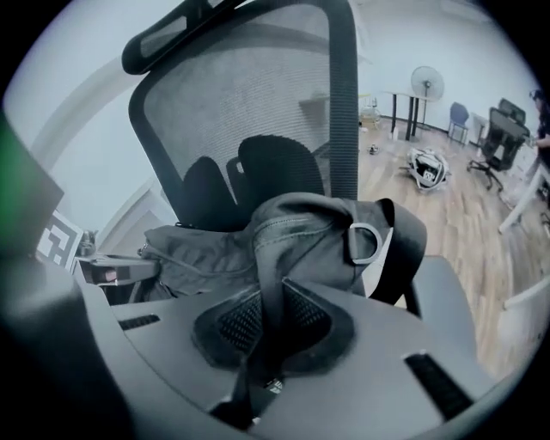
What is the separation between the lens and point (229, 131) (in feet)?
0.594

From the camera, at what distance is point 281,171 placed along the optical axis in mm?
205

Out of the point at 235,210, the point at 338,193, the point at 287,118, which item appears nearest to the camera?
the point at 287,118

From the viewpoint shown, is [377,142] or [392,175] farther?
[377,142]

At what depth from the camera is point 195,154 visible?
0.211 m

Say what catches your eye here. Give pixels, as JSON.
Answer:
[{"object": "metal D-ring", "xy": [362, 241]}, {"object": "bag", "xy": [292, 237]}]

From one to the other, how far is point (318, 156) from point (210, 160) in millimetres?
190

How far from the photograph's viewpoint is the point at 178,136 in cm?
19.4

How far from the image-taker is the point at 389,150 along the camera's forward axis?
1294 mm

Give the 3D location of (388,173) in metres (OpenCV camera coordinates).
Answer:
(1.150, -0.458, 1.053)

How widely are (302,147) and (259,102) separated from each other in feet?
0.302

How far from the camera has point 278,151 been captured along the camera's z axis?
0.615 ft

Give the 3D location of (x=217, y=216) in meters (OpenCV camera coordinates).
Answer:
(-0.137, -0.002, 0.285)

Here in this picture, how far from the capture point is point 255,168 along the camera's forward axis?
20.9 cm

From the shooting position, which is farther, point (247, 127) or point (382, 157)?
point (382, 157)

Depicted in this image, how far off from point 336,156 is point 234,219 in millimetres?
232

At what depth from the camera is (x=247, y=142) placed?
0.612ft

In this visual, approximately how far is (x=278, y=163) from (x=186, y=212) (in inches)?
10.44
